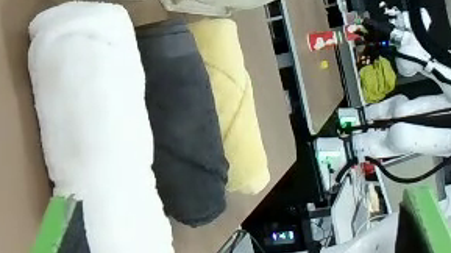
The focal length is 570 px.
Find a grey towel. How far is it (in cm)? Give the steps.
Pixel: (189, 161)
Opposite edges: (159, 24), (202, 224)
Size in the image = √((202 - 159)² + (224 - 24)²) = 205 px
Actual size ≈ 20.3 cm
Depth = focal length × actual size / size in the image = 570 × 20.3 / 205 = 56.4 cm
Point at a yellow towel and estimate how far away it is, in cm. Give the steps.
Pixel: (216, 36)
Opposite edges: (212, 19), (253, 193)
Size in the image = √((253 - 212)² + (193 - 19)²) = 179 px
Actual size ≈ 22.1 cm
Depth = focal length × actual size / size in the image = 570 × 22.1 / 179 = 70.4 cm
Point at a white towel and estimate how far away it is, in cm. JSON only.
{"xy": [85, 63], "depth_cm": 38.7}
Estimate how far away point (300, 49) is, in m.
2.32
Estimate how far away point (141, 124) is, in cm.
41.5
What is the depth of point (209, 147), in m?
0.55
